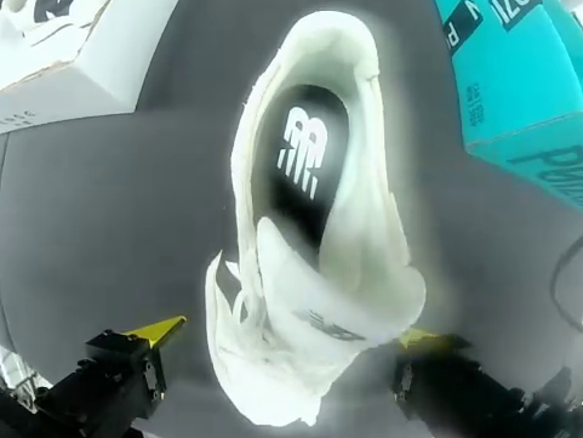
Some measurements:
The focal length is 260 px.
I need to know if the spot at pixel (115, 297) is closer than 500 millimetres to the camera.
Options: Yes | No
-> Yes
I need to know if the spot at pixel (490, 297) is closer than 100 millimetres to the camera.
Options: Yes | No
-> No
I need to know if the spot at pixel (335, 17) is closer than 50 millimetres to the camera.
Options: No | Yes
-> No
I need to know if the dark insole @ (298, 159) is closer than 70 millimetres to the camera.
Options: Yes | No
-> No
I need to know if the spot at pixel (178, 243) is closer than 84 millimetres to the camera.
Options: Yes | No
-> No
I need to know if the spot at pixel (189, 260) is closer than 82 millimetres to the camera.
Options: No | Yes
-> No
